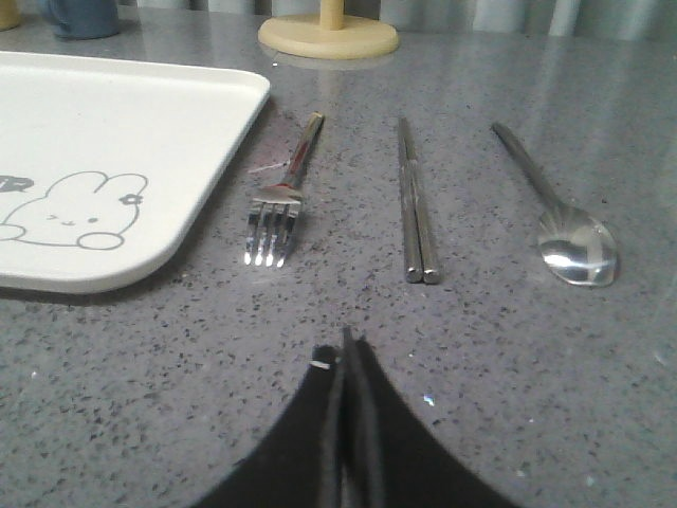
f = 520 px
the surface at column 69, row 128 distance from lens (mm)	336
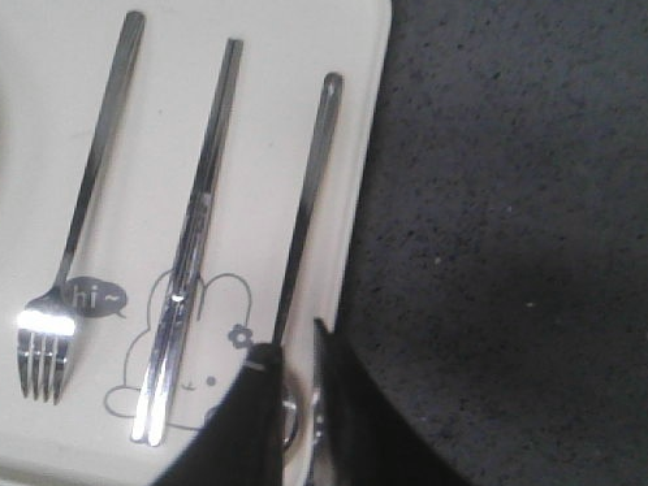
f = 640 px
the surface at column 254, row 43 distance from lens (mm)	304
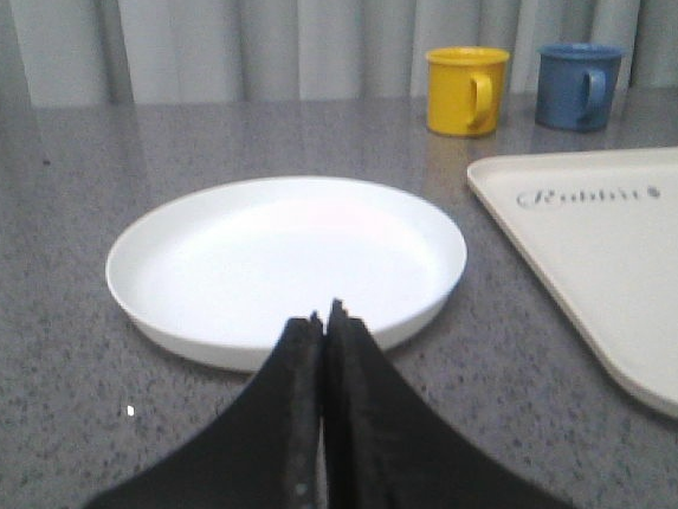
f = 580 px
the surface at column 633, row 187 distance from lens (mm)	415
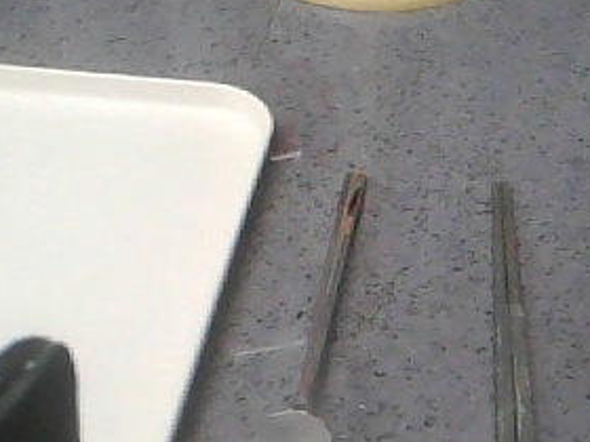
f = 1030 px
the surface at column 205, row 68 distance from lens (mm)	504
